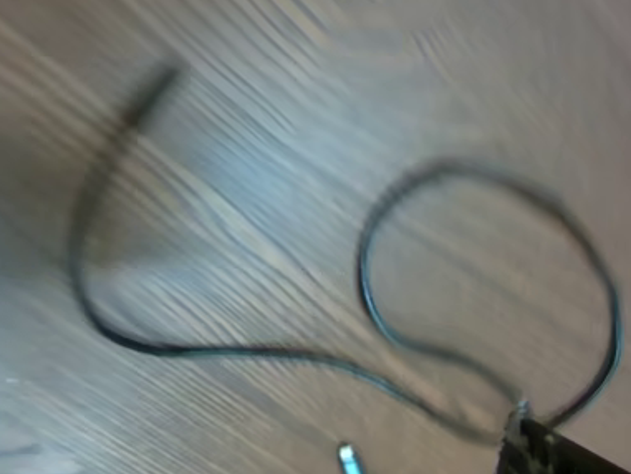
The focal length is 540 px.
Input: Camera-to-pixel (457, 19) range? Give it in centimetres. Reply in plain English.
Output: Pixel (457, 19) lies at roughly 29.5 centimetres from the camera.
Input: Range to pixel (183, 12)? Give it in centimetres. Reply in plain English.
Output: The distance between the lens and pixel (183, 12) is 24.7 centimetres.
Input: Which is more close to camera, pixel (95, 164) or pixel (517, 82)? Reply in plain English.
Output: Out of pixel (95, 164) and pixel (517, 82), closest to the camera is pixel (95, 164).
